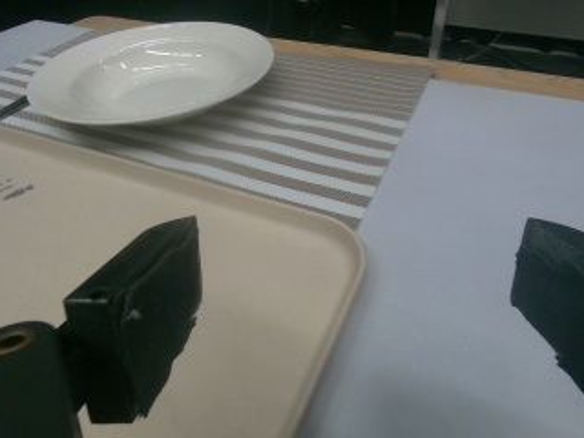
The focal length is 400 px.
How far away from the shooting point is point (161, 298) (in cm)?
7.6

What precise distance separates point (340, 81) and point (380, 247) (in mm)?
224

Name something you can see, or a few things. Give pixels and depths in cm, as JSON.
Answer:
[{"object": "white deep plate", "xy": [150, 70], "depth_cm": 42.0}, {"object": "striped placemat", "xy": [323, 117], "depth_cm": 34.5}, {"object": "beige tray", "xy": [41, 227], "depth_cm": 26.7}]

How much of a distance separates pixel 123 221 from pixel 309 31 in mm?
1783

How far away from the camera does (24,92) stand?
42.1cm

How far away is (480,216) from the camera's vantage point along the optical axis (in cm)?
24.6

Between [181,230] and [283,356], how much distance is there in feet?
0.398

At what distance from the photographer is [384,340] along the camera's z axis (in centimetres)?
19.2

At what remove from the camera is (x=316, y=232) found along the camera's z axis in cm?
24.1

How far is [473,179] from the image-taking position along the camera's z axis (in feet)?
0.894

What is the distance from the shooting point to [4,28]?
2.333 feet

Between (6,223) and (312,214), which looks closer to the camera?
(312,214)

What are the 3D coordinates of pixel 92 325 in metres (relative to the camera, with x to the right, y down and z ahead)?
(-0.031, 0.017, 0.064)

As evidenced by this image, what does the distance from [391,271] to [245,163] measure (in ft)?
0.468

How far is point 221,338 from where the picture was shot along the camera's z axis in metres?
0.198

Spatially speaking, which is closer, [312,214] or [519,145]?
[312,214]

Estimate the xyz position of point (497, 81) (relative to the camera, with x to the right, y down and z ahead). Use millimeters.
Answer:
(222, -149, 414)

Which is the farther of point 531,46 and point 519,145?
point 531,46
